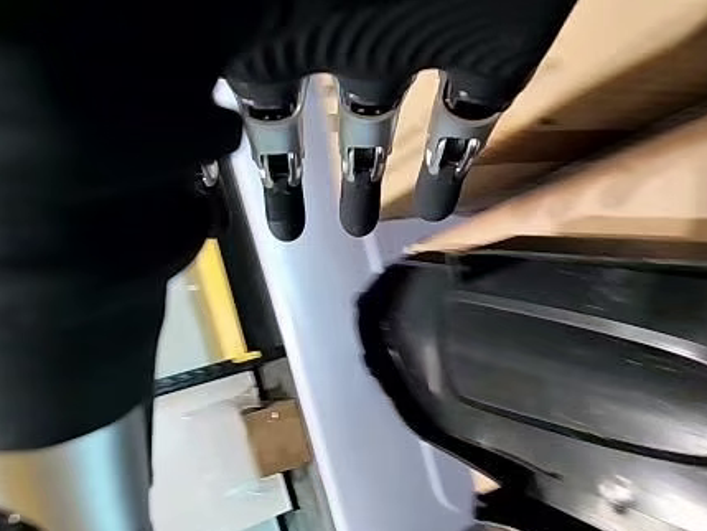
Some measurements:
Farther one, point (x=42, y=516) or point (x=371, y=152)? point (x=371, y=152)
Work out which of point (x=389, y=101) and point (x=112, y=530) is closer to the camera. point (x=112, y=530)
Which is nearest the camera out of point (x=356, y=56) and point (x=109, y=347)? point (x=109, y=347)
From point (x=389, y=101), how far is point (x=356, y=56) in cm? 5.4 centimetres
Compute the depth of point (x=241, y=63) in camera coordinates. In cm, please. 7.4 centimetres
